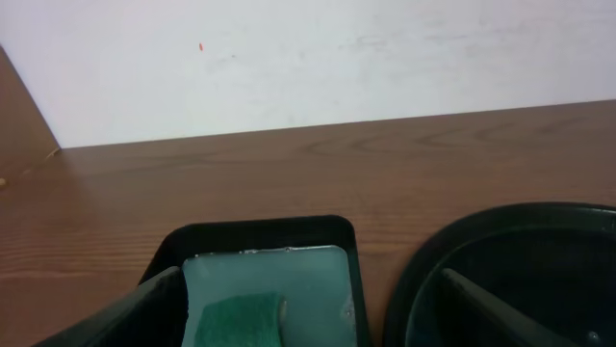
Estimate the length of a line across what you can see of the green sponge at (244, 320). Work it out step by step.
Real size ≈ 6.1 cm
Opposite edges: (200, 320), (278, 320)
Size in pixels = 278 − 200 = 78 px
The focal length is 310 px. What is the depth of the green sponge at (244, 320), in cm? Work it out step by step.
Depth = focal length × real size / size in pixels = 310 × 6.1 / 78 = 24.2 cm
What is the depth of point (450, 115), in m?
0.592
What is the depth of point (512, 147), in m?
0.470
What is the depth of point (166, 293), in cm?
8.2
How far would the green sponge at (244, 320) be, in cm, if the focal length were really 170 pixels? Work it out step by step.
Depth = focal length × real size / size in pixels = 170 × 6.1 / 78 = 13.3 cm
